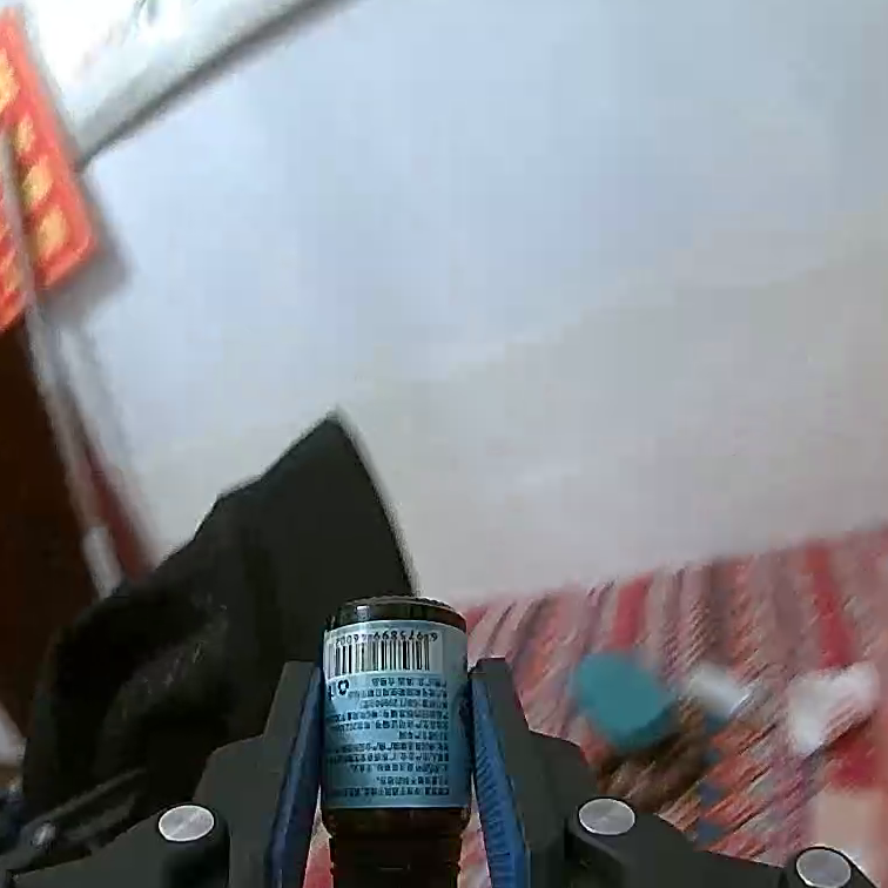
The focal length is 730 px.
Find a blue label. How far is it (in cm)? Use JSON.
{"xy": [394, 724], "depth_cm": 10.6}
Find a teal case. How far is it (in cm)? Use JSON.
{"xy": [620, 688], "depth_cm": 61.4}
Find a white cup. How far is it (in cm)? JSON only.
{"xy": [834, 704], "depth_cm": 48.0}
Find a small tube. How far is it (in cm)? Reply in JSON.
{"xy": [725, 684], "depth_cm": 58.1}
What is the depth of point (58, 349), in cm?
117.0
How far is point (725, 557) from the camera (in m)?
0.859
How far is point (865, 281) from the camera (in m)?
0.680
